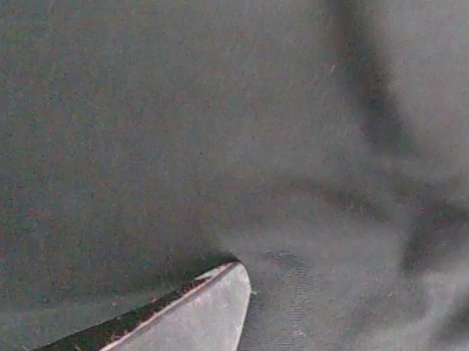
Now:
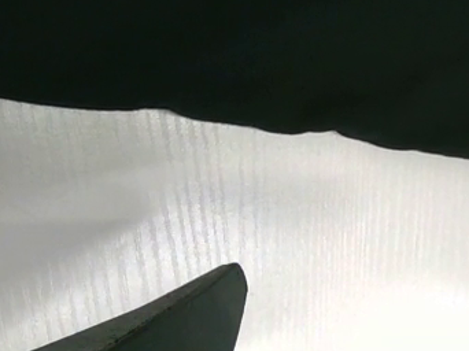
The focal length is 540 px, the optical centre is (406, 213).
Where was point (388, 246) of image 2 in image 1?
out of view
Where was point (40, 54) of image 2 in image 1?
out of view
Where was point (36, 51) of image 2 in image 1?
out of view
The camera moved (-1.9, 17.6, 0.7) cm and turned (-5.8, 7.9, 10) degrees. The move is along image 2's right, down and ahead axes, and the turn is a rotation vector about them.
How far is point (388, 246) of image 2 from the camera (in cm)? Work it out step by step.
Match in image 1: out of view, so can't triangulate
Depth by eye: about 23.3 cm
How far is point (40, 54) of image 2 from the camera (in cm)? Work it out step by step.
Match in image 1: out of view, so can't triangulate
Depth by eye: about 13.1 cm
